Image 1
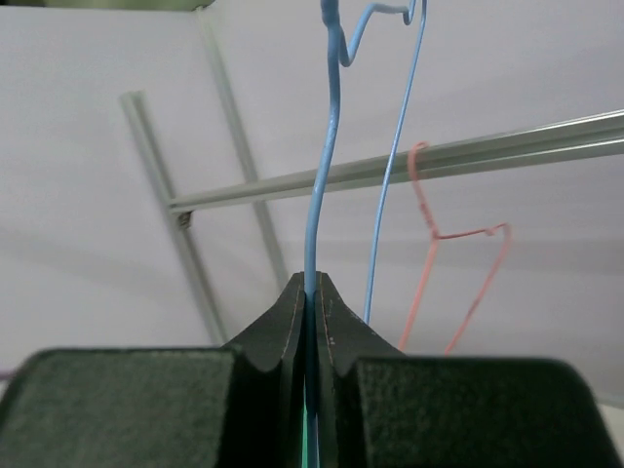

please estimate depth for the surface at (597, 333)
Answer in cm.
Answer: Approximately 63.5 cm.
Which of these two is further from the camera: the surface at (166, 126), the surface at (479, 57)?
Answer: The surface at (166, 126) is more distant.
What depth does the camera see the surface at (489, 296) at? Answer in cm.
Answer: Close to 74.1 cm.
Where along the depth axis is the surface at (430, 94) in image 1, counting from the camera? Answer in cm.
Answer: About 68.8 cm.
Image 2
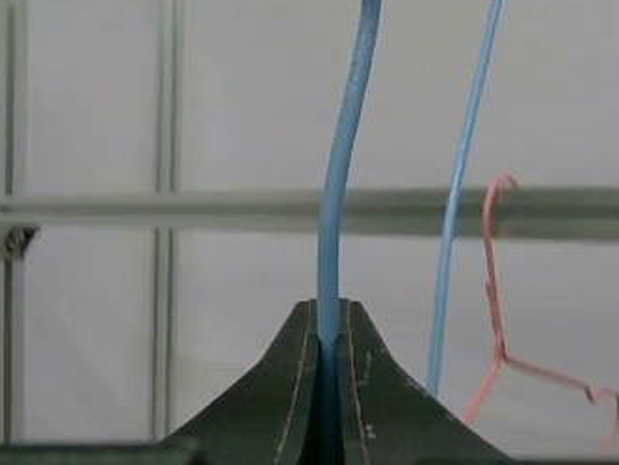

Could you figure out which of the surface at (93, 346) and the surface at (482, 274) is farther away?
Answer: That would be the surface at (93, 346).
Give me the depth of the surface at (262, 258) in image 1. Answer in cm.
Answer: The camera is 111.9 cm from the surface at (262, 258) in image 1.
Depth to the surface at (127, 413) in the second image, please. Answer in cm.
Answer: I'd estimate 105.9 cm.
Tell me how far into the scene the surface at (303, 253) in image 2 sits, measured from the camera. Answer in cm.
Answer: 91.5 cm.
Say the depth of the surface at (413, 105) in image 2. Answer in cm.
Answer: I'd say 83.0 cm.
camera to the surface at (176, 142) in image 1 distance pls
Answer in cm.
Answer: Depth: 92.1 cm.
